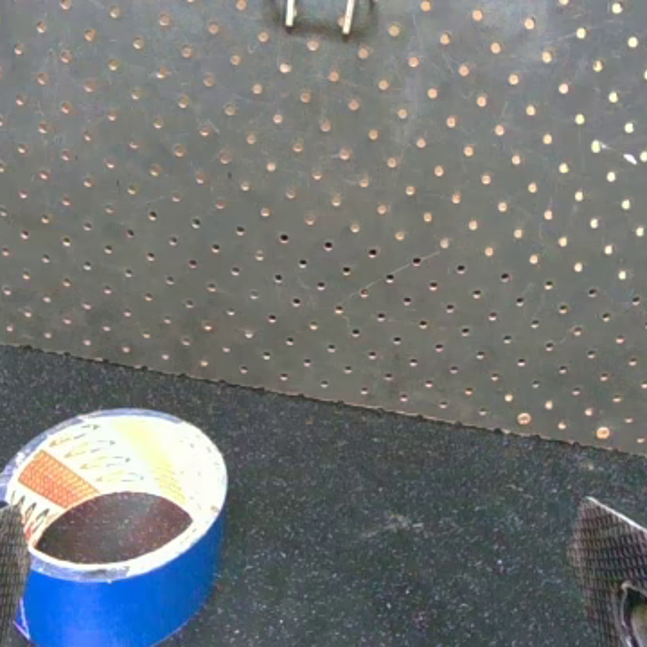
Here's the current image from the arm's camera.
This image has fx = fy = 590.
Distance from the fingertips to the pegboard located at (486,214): 10 in.
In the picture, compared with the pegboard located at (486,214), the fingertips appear lower.
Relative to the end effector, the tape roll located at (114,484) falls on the left.
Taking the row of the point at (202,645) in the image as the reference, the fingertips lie above it.
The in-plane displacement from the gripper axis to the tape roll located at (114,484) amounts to 4 in left and 5 in down.
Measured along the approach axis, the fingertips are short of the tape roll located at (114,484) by 5 in.
